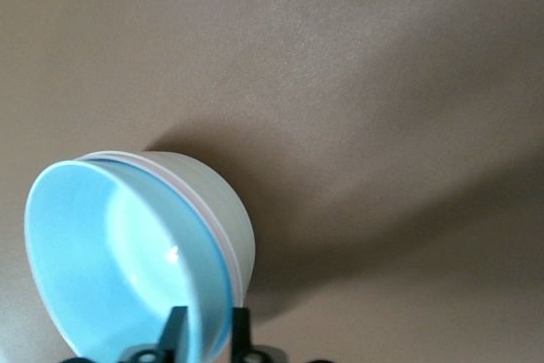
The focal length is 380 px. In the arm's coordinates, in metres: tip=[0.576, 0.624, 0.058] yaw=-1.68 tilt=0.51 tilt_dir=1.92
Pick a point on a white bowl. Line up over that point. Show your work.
White bowl: pixel (224, 205)
Going straight down, the gripper lands at: (210, 330)
Gap right in the picture ≈ -0.010 m (measured in the arm's xy plane; from this camera angle, the point appears right of the landing spot)
Gap up in the picture ≈ 0.044 m
Picture right, in the arm's axes = (cos(yaw), sin(yaw)) = (cos(-1.68), sin(-1.68)) = (-0.109, -0.994)
Picture up, in the arm's axes = (-sin(yaw), cos(yaw)) = (0.994, -0.109)
Move = gap right × picture right + gap up × picture up = -0.010 × (-0.109, -0.994) + 0.044 × (0.994, -0.109) = (0.045, 0.005) m
Target = tip + move = (0.576, 0.624) + (0.045, 0.005) = (0.621, 0.629) m
Length of the move = √(0.045² + 0.005²) = 0.045 m
Already lined up (within 0.02 m)? 0.045 ≥ 0.02, so no
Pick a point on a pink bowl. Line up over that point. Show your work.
Pink bowl: pixel (219, 234)
Going straight down, the gripper lands at: (210, 330)
Gap right in the picture ≈ -0.002 m
Gap up in the picture ≈ 0.040 m
Picture right, in the arm's axes = (cos(yaw), sin(yaw)) = (cos(-1.68), sin(-1.68)) = (-0.109, -0.994)
Picture up, in the arm's axes = (-sin(yaw), cos(yaw)) = (0.994, -0.109)
Move = gap right × picture right + gap up × picture up = -0.002 × (-0.109, -0.994) + 0.040 × (0.994, -0.109) = (0.040, -0.002) m
Target = tip + move = (0.576, 0.624) + (0.040, -0.002) = (0.616, 0.622) m
Length of the move = √(0.040² + (-0.002)²) = 0.040 m
Already lined up (within 0.02 m)? 0.040 ≥ 0.02, so no
